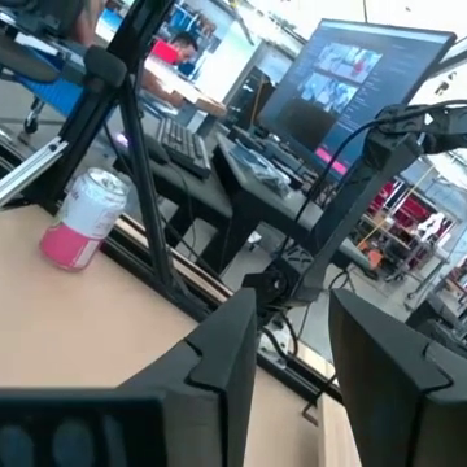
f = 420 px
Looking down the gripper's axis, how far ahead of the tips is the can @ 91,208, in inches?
14.9 inches in the pointing direction.
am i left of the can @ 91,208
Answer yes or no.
No
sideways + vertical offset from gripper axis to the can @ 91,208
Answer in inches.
Move 8.0 inches left and 3.5 inches down.
